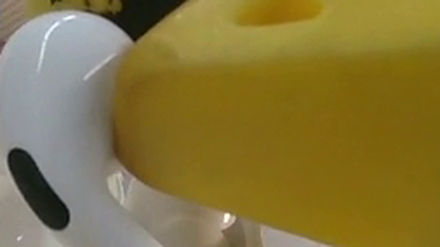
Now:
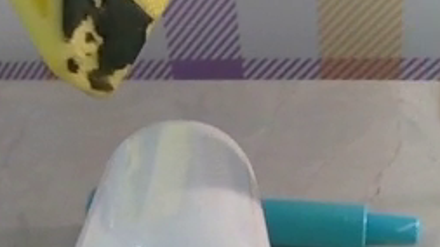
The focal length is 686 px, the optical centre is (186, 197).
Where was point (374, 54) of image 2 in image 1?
hidden
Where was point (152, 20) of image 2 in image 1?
moved
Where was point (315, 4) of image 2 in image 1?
hidden
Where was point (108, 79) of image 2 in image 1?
moved
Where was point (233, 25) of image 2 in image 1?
hidden
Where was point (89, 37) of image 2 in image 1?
moved
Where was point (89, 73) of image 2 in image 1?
moved
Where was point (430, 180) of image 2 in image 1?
out of view
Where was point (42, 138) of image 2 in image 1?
out of view
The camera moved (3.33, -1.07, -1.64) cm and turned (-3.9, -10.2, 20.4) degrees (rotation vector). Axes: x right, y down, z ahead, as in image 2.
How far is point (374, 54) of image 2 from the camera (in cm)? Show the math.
Match in image 1: hidden, so can't triangulate
Depth by eye: about 73.5 cm
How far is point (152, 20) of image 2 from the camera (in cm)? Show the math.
Match in image 1: it moved, so can't triangulate
Depth by eye: about 13.1 cm
